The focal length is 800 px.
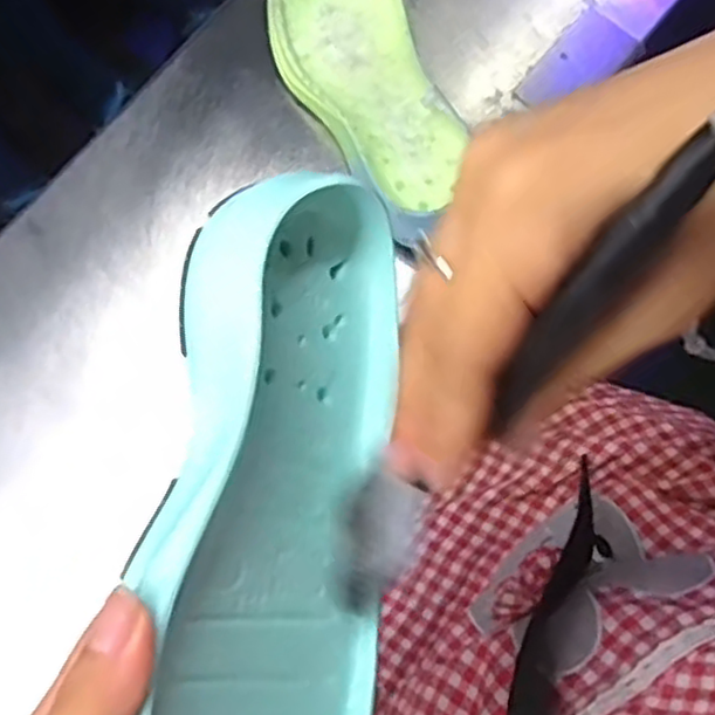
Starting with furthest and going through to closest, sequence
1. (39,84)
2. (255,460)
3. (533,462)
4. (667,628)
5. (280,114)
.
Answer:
1. (39,84)
2. (280,114)
3. (533,462)
4. (667,628)
5. (255,460)

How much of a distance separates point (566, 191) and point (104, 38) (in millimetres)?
565

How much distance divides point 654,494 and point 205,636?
293 mm

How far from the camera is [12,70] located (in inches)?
24.16

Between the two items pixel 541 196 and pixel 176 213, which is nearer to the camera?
pixel 541 196

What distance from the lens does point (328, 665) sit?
10.06 inches

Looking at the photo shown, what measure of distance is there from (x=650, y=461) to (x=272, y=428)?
271mm

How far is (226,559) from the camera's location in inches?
9.31

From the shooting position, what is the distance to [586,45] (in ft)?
1.734

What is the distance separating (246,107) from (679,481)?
13.90 inches

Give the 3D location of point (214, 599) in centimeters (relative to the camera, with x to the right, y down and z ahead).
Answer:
(-4.0, 6.8, 23.2)

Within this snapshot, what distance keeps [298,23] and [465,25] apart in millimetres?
117

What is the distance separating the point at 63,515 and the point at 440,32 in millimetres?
398

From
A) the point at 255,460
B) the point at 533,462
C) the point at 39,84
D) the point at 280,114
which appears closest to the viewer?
the point at 255,460

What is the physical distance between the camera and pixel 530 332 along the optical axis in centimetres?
17.5

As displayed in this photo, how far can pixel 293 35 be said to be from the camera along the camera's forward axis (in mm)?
503

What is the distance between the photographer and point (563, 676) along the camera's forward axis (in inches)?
14.36

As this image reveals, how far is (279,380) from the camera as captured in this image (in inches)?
10.08

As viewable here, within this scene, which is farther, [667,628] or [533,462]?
[533,462]

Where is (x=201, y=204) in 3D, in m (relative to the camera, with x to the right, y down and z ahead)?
(-0.100, -0.100, 0.514)

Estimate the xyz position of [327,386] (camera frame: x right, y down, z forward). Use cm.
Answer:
(-1.0, 0.9, 27.2)

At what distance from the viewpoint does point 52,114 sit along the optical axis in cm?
61.7

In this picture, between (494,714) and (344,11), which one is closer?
(494,714)
